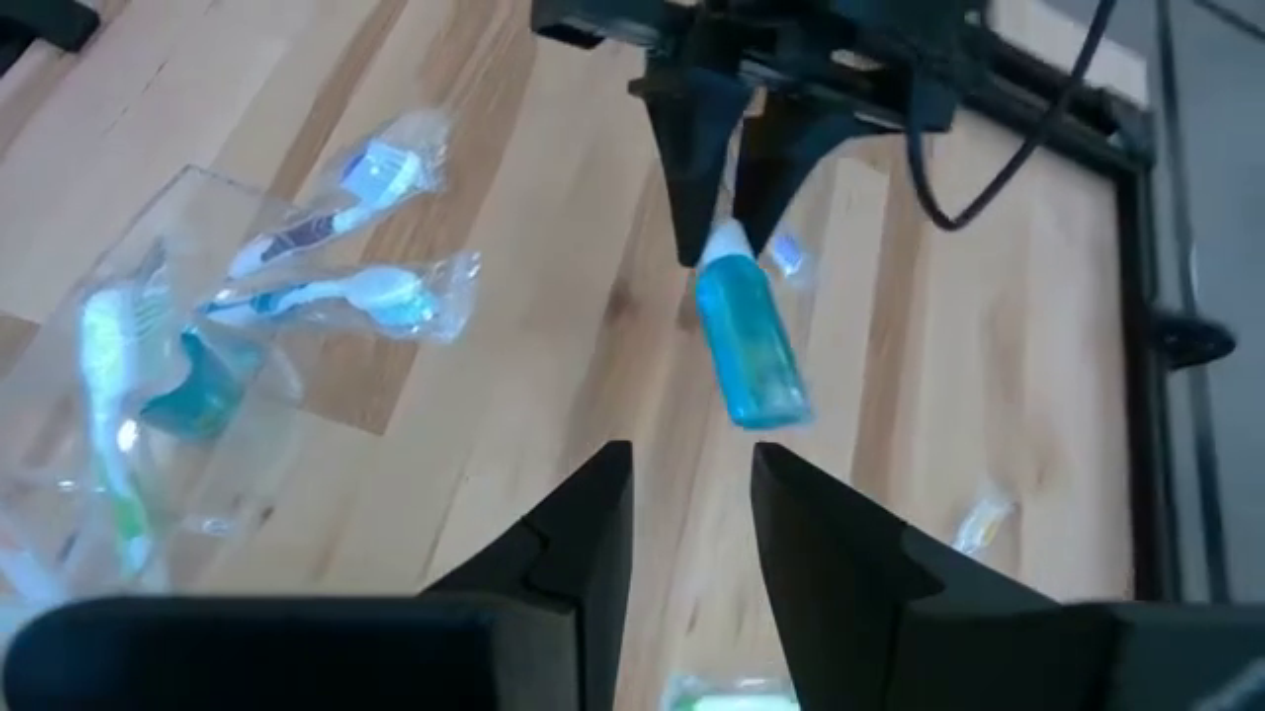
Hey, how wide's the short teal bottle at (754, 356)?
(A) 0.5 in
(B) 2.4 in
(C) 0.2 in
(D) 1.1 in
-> (D) 1.1 in
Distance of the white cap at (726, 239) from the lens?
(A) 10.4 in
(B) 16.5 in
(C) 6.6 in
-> (A) 10.4 in
